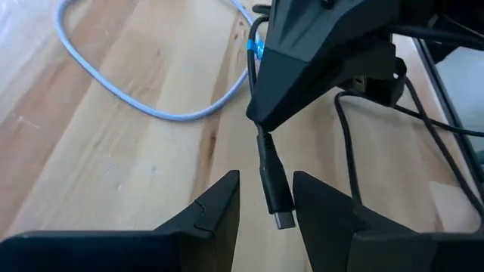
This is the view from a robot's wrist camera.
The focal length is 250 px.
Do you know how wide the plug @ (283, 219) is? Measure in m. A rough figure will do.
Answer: 0.01 m
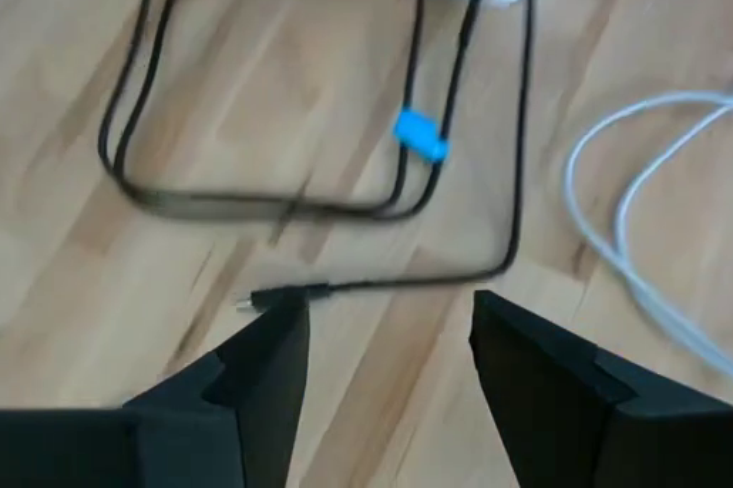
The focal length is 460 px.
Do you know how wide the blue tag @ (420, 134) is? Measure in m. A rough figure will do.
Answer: 0.02 m
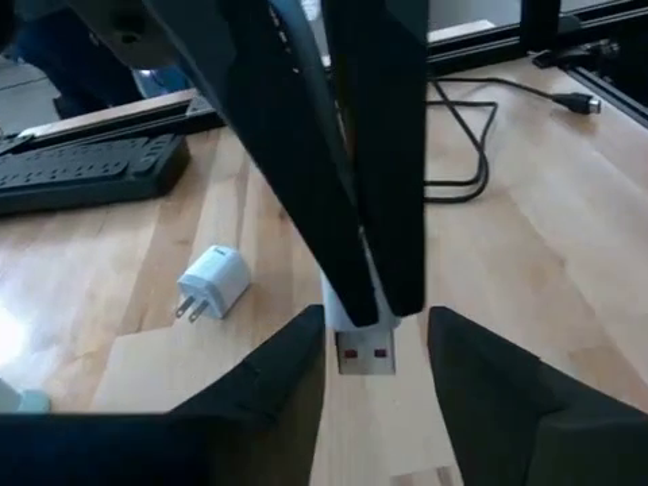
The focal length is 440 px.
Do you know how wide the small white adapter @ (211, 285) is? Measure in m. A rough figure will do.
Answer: 0.04 m
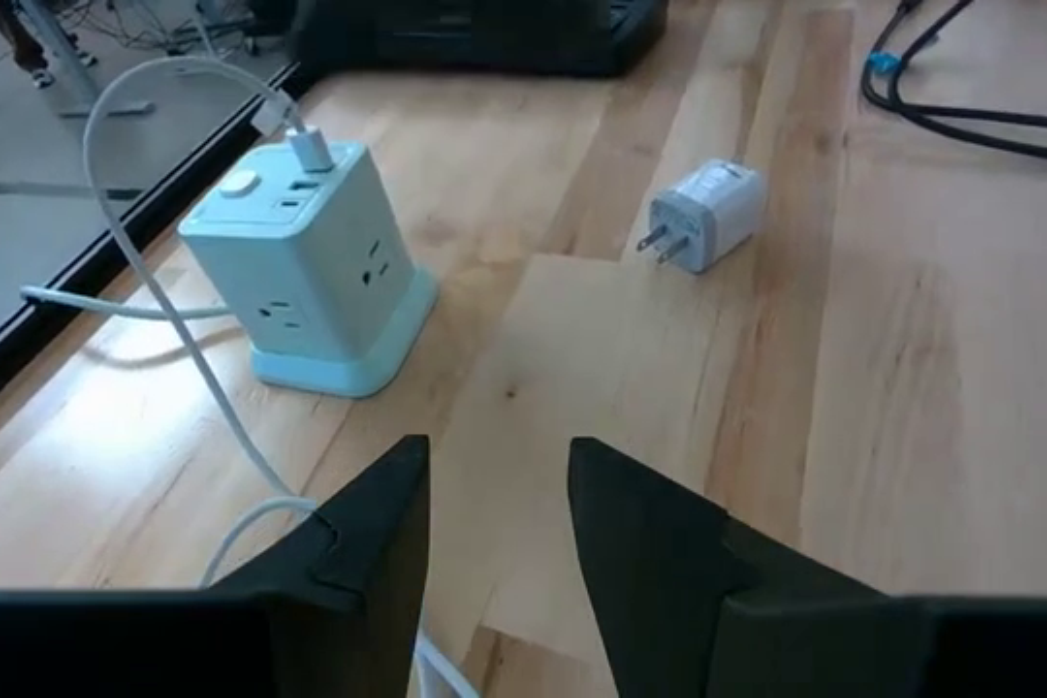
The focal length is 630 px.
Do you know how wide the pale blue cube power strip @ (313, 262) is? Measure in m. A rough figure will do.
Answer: 0.08 m
